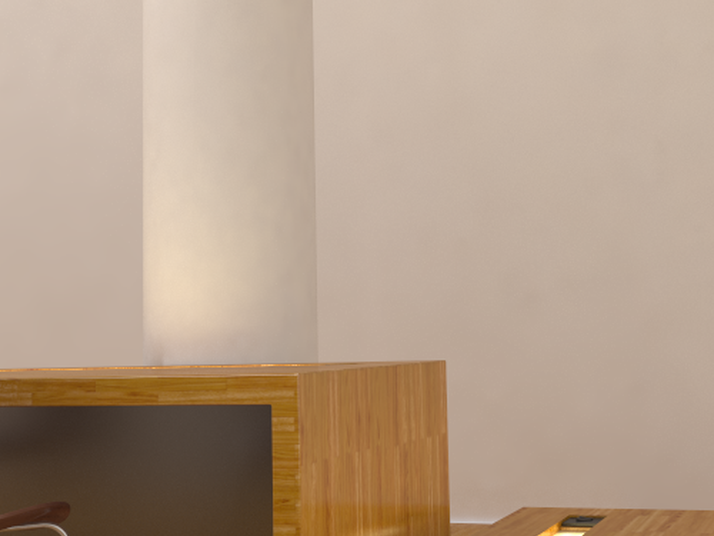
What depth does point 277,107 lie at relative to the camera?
10.0 ft

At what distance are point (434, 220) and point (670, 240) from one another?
86 cm

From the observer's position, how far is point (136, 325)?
5.07 metres

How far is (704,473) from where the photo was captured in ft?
13.9

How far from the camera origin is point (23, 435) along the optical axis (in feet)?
10.1

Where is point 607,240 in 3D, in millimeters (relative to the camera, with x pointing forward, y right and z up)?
(4381, 876, 94)

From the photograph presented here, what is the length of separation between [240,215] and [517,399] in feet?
5.91

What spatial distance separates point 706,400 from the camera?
4.23m

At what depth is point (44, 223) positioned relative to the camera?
17.2ft

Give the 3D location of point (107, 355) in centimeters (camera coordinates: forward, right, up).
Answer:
(511, -98, -34)

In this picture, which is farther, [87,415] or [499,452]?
[499,452]

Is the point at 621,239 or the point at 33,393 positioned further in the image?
the point at 621,239

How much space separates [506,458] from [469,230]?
0.82 metres

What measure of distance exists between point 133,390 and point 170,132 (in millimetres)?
1050

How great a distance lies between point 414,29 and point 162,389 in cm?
284

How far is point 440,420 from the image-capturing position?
2.68 m

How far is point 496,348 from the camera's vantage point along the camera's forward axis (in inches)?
178

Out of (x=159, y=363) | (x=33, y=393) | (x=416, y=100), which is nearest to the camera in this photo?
(x=33, y=393)

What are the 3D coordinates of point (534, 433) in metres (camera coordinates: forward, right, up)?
(4.45, 0.63, -0.58)

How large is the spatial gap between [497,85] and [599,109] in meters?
0.39

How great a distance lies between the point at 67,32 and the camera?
525 cm

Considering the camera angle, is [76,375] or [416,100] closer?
[76,375]

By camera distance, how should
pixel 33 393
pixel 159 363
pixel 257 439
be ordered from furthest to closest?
pixel 159 363 → pixel 257 439 → pixel 33 393
